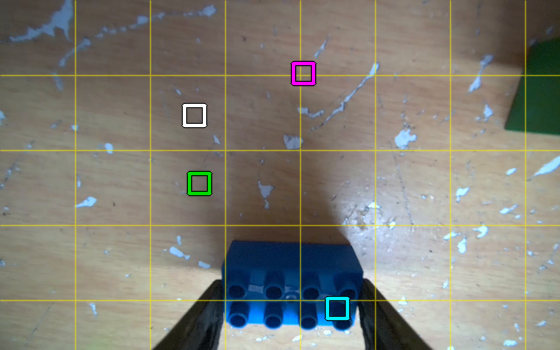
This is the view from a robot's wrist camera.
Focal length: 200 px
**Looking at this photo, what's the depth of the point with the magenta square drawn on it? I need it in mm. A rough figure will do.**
79

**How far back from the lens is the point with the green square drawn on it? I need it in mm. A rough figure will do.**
94

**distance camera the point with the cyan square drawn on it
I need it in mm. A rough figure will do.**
90

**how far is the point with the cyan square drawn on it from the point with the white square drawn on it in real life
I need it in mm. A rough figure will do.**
103

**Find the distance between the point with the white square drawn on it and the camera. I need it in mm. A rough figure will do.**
84

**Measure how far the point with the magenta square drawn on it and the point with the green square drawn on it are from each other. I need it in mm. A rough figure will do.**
66

